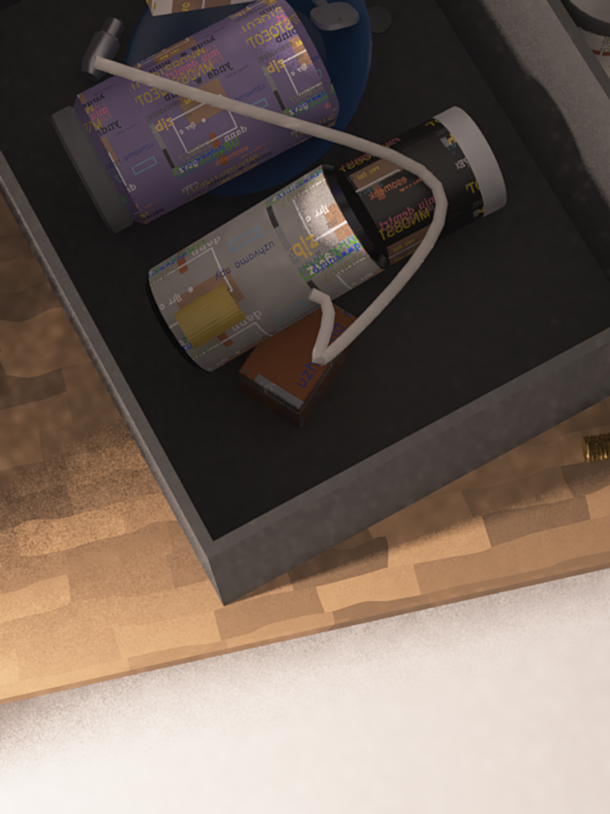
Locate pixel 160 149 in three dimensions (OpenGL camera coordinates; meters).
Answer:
(-0.079, 0.141, -1.004)

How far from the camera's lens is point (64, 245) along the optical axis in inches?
43.37

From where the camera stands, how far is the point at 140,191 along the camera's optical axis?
1013 mm

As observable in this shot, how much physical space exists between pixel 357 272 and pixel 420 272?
0.403ft

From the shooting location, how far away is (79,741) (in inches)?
67.73

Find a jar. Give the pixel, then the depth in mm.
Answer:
(190,140), 1006 mm

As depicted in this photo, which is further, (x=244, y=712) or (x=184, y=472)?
(x=244, y=712)

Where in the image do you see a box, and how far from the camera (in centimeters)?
(291, 368), 103.2 centimeters

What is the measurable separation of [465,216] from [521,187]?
2.61 inches

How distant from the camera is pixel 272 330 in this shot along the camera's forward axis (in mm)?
1001

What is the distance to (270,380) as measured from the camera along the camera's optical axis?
103.1 centimetres

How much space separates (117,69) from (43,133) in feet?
0.49

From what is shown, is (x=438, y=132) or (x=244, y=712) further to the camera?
(x=244, y=712)

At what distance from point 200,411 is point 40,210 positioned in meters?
0.16

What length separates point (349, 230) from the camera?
0.97m

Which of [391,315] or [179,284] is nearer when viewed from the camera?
[179,284]

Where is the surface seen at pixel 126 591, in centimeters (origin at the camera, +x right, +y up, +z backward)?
(-10.3, -10.6, -105.4)

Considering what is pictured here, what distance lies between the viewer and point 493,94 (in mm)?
1124

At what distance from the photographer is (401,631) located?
174.4cm
